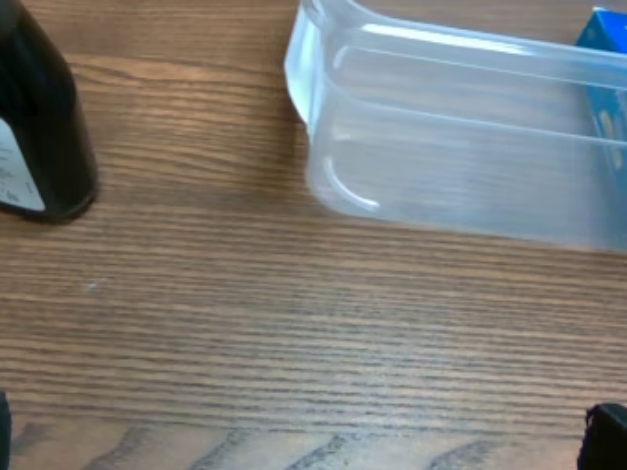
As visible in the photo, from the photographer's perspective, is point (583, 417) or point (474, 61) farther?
point (583, 417)

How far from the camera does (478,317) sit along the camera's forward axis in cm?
22.1

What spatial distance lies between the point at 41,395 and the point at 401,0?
0.824 feet

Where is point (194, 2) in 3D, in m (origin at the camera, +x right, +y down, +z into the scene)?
(-0.059, -0.115, 0.291)

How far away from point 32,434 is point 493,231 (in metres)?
0.18

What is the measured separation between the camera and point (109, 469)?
178 mm

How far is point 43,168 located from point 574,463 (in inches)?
7.72

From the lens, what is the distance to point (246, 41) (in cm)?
28.1

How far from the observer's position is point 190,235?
22.3 centimetres

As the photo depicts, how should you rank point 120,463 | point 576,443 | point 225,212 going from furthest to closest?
point 225,212, point 576,443, point 120,463

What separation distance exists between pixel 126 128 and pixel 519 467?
0.633 feet

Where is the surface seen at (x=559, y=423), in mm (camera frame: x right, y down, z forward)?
(82, 63, 204)

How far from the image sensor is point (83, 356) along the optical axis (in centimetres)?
19.5

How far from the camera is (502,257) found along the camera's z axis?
23.6 cm

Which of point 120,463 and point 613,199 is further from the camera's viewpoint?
point 613,199

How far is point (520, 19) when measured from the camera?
31.6cm

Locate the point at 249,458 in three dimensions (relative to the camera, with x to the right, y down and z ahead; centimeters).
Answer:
(-2.0, 6.8, 18.5)

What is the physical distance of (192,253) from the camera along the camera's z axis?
21.9 cm

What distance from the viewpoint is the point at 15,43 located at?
16.0 cm

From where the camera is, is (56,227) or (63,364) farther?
(56,227)

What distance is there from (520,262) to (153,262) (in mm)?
140

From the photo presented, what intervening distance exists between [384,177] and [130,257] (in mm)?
96

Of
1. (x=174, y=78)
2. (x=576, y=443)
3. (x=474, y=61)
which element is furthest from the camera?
(x=174, y=78)
